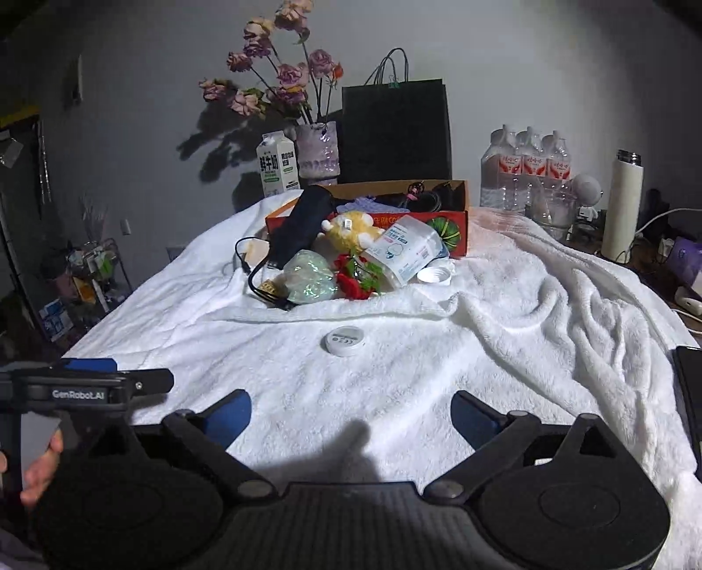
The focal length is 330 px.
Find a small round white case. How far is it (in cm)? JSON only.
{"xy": [345, 341], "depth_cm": 31.0}
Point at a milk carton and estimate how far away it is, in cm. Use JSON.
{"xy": [274, 167], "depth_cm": 74.4}
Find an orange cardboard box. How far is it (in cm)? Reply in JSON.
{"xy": [456, 219], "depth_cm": 42.2}
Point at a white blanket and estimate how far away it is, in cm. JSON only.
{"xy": [395, 373], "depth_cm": 27.4}
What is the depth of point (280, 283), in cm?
42.1
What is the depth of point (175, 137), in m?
1.00
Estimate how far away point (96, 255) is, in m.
1.34
